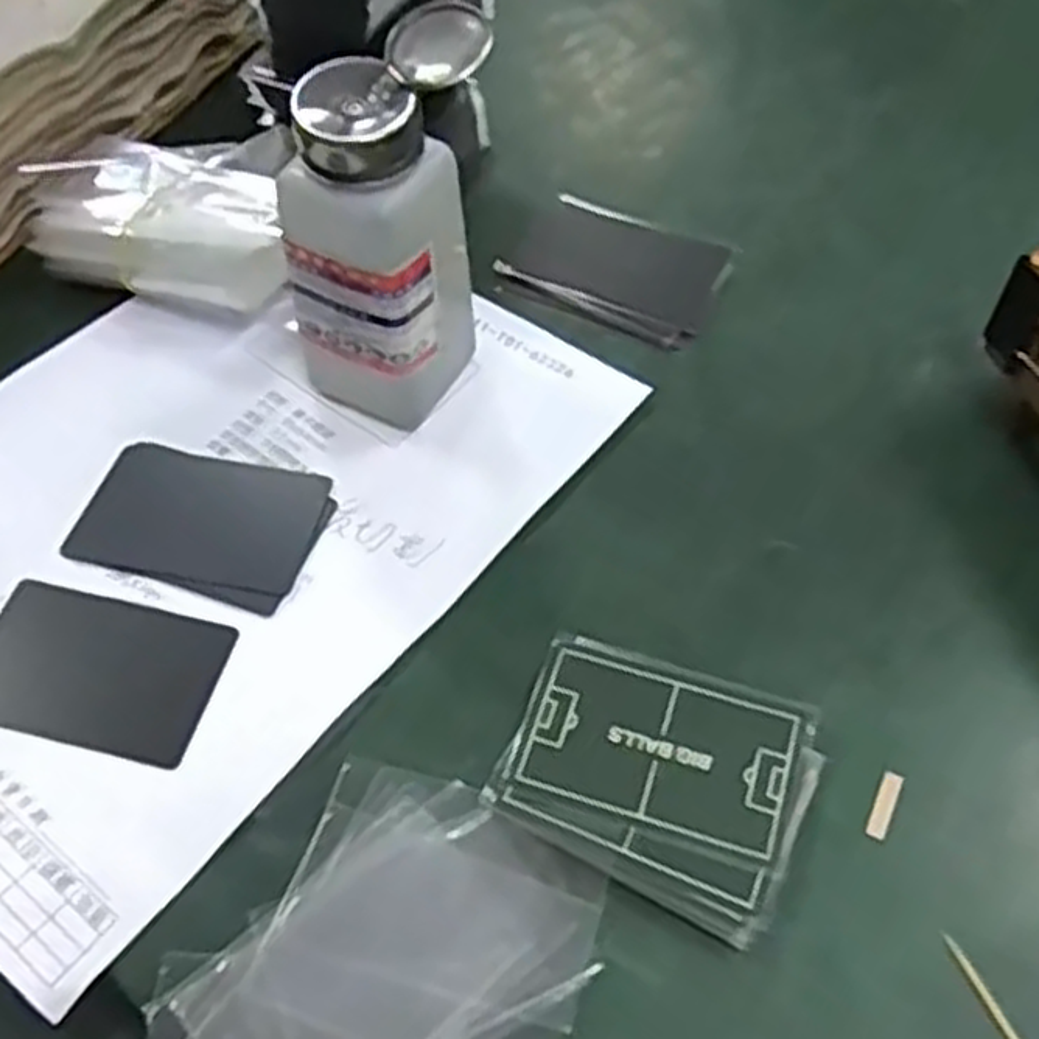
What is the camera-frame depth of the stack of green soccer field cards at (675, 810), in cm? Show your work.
Edge pixels: (521, 716), (795, 842)
True span across the view: about 9.5 cm
Span in the image = sqrt((795 - 521)^2 + (842 - 716)^2) = 302 px
Focal length: about 1080 px
Depth = focal length * true span / span in the image = 1080 * 9.5 / 302 = 34.0 cm
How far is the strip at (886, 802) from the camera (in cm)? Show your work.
Edge pixels: (896, 773), (873, 840)
True span across the view: about 2.2 cm
Span in the image = sqrt((896 - 873)^2 + (840 - 773)^2) = 71 px
Depth = focal length * true span / span in the image = 1080 * 2.2 / 71 = 33.5 cm
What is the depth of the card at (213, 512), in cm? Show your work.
Edge pixels: (89, 501), (312, 544)
True span across the view: about 8.8 cm
Span in the image = sqrt((312 - 89)^2 + (544 - 501)^2) = 227 px
Depth = focal length * true span / span in the image = 1080 * 8.8 / 227 = 41.9 cm
